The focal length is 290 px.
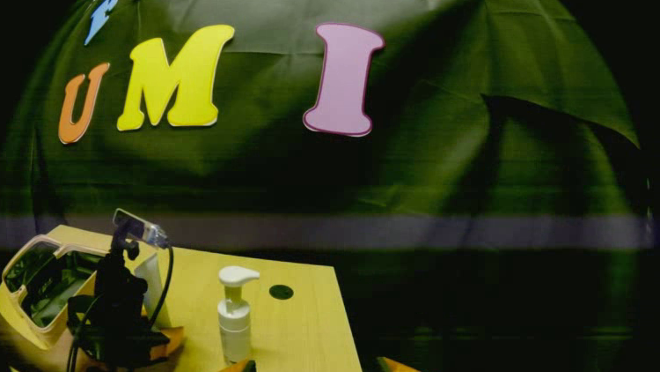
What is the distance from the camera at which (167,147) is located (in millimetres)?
724

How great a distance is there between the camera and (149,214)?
29.61 inches

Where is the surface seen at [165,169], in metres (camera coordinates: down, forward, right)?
(-0.081, 0.734, -0.459)

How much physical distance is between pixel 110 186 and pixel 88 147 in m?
0.17

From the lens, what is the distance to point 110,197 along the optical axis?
0.72m

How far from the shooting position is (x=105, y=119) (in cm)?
67.3

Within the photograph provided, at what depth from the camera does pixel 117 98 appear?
2.213ft

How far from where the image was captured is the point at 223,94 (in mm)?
711

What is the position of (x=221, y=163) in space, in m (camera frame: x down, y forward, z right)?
(-0.082, 0.749, -0.287)

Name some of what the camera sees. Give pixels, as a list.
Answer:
- suitcase [43,287]
- pump bottle [235,318]

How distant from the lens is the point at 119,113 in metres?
0.68

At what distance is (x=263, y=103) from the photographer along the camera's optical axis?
728mm
